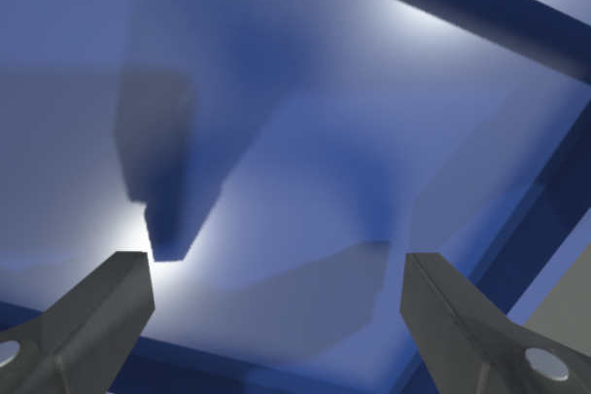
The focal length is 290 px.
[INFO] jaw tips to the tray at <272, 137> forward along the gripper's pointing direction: 9 mm
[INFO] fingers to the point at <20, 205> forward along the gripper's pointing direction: 7 mm
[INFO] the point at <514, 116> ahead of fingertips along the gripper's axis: 11 mm
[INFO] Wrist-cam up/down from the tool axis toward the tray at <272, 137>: up
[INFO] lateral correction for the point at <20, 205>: left
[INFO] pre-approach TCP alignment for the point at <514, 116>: right by 62 mm and up by 43 mm
